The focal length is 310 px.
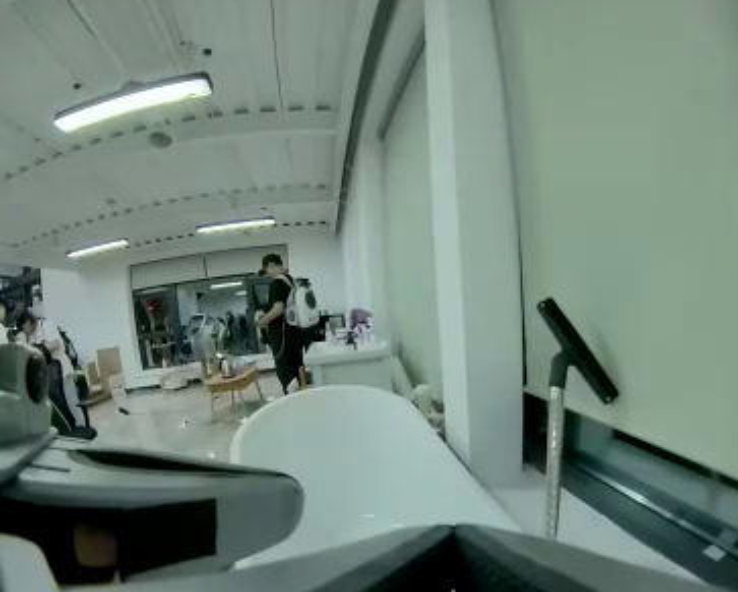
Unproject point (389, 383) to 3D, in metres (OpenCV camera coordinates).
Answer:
(0.109, 0.518, 1.792)

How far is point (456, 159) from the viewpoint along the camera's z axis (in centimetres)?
85.1

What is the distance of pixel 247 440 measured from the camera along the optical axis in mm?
1030

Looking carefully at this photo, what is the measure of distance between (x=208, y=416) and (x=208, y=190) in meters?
2.751

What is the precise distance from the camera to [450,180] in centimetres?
88.7

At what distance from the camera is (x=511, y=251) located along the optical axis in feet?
2.752

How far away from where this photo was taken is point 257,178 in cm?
386.8

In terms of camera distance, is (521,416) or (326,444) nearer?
(521,416)

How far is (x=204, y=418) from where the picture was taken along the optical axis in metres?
3.372

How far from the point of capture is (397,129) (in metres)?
2.068

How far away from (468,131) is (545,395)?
808 millimetres

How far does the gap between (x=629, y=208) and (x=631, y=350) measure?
281 mm

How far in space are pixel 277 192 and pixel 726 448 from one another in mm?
4699

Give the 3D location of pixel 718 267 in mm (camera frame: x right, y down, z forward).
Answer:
(501, -80, 276)

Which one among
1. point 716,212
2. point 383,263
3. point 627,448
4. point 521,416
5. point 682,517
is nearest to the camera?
point 716,212

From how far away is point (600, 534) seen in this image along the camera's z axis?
1.447 ft

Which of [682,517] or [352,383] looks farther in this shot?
[352,383]

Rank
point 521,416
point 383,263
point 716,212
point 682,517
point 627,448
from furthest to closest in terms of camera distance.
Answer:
point 383,263
point 521,416
point 627,448
point 682,517
point 716,212

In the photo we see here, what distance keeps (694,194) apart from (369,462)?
4.206ft

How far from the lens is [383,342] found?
1.896 meters

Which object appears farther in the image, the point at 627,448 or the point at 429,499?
the point at 429,499

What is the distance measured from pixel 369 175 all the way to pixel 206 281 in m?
3.448

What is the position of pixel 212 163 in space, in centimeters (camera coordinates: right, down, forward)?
(-174.2, -147.0, 339.3)
